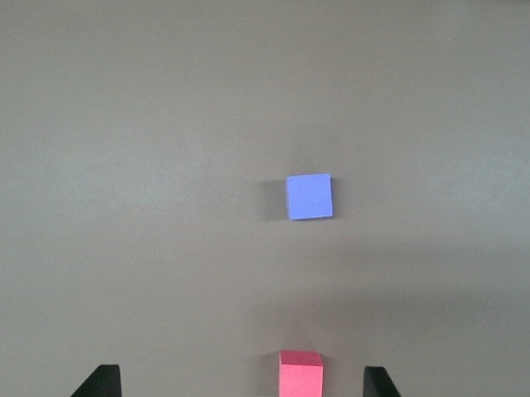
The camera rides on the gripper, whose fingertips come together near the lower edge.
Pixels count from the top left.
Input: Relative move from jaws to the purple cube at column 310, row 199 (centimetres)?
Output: 7.0 right, 7.6 up, 42.3 forward
